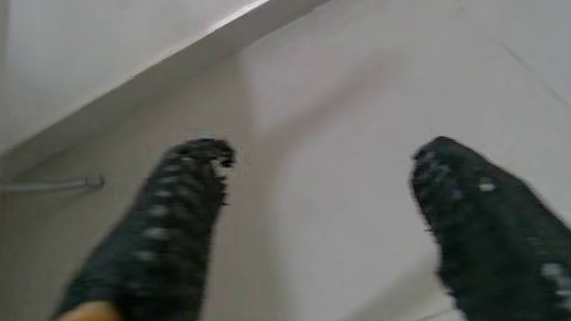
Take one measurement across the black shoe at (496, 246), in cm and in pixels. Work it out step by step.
True size: about 2.3 cm
Endpoints: (452, 295), (539, 199)
Size in the image = sqrt((539 - 452)^2 + (295 - 199)^2) = 130 px
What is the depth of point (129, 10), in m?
0.884
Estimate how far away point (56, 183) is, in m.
0.876
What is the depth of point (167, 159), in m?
0.083
